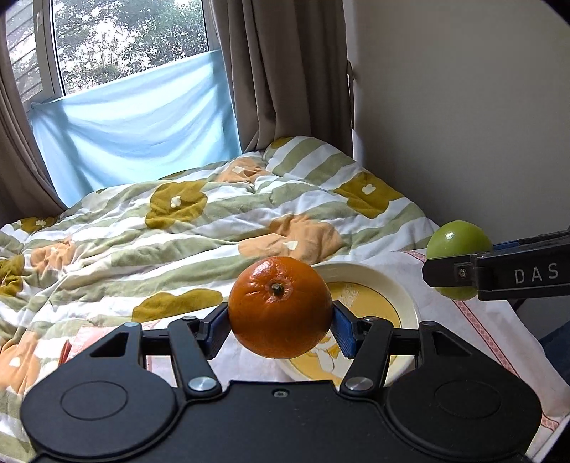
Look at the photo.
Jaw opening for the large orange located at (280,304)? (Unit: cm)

around 5.2 centimeters

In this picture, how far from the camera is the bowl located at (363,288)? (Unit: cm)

around 37.5 centimeters

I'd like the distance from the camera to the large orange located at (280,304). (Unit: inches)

around 4.8 inches

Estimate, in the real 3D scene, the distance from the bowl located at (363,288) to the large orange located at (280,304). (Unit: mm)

around 283 millimeters

